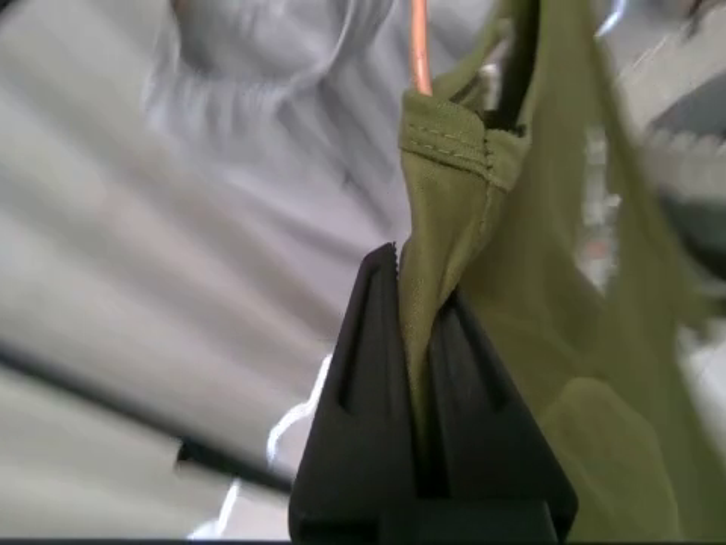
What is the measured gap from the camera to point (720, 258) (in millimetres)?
959

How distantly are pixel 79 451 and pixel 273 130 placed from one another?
98.5cm

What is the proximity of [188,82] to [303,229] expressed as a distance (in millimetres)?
234

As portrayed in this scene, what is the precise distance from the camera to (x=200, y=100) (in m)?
0.481

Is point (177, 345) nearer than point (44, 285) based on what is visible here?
No

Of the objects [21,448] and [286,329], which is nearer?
[21,448]

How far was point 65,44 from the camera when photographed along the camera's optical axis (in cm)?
84.6

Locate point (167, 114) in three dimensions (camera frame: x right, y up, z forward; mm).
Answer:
(-211, 170, 527)

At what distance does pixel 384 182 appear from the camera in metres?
0.556

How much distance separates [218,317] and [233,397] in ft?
0.842

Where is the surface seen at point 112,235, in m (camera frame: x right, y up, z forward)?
(-0.511, 0.076, 0.997)

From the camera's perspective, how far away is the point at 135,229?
101.9 cm

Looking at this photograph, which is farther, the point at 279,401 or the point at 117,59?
the point at 279,401

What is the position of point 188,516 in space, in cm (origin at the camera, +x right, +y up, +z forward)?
(-48.9, -68.6, 136.5)

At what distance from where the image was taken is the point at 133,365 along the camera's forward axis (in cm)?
112.1

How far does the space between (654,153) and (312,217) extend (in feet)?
1.921

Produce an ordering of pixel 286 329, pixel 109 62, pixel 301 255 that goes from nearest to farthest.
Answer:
pixel 301 255 → pixel 109 62 → pixel 286 329

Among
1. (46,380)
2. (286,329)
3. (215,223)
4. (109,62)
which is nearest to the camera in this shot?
(46,380)

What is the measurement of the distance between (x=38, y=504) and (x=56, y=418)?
22.5 cm

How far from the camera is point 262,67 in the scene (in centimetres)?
48.8

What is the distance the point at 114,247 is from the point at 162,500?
715mm

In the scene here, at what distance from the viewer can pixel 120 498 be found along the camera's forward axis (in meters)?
1.212

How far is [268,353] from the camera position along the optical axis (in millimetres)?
1336
